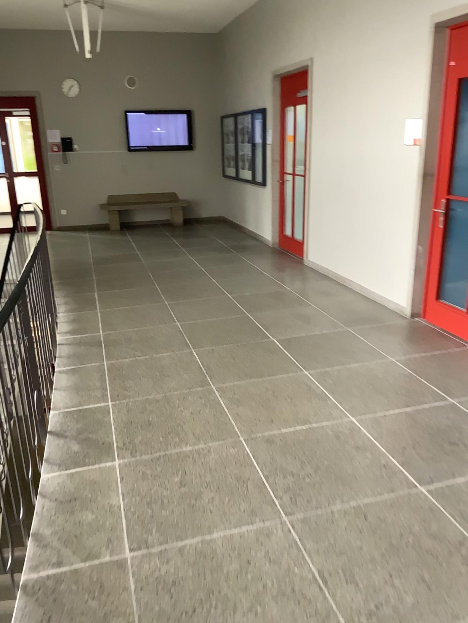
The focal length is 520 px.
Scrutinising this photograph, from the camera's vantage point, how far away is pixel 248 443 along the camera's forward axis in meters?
2.88

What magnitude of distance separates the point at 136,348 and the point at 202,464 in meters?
1.75

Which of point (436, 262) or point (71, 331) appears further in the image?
point (71, 331)

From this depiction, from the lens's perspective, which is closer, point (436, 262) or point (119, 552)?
point (119, 552)

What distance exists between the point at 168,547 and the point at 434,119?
3667mm

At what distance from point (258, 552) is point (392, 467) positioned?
89 centimetres

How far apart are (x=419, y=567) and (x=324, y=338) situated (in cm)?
241

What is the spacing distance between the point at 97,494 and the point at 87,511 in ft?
0.39

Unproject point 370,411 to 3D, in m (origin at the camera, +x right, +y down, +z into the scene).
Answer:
(0.84, 0.65, 3.17)

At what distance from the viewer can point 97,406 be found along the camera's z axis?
10.9 ft

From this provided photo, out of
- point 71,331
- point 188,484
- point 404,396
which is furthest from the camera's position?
point 71,331

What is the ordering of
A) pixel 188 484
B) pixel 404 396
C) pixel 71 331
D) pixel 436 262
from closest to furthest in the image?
pixel 188 484 < pixel 404 396 < pixel 436 262 < pixel 71 331

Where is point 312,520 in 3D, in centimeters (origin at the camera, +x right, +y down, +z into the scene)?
(35, 95, 228)

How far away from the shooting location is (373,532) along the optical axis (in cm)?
220

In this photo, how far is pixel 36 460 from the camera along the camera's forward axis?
8.60ft

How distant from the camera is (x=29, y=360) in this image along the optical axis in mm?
2592

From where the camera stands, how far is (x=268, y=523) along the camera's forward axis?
7.47ft

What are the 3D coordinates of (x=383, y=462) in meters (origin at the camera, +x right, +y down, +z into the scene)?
(0.77, 0.81, 2.67)

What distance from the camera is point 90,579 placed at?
200cm

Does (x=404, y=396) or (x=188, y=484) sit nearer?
(x=188, y=484)

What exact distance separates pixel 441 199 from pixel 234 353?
6.84ft

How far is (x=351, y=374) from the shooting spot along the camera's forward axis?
366 centimetres

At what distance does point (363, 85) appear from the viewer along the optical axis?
488cm
